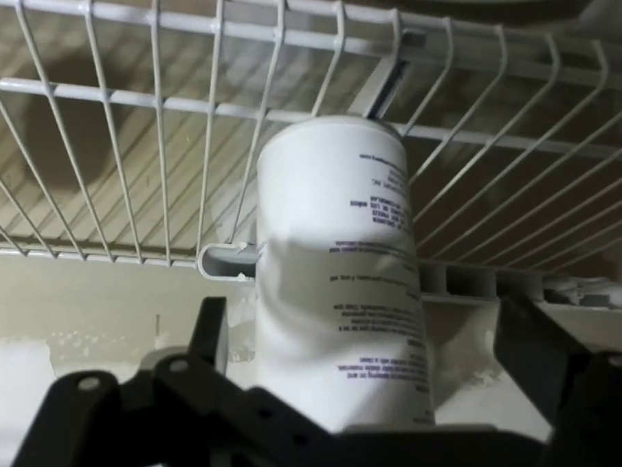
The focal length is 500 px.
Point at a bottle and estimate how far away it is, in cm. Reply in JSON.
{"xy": [339, 275], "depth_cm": 21.4}
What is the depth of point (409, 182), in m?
0.315
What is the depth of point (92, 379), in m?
0.107
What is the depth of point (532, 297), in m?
0.452
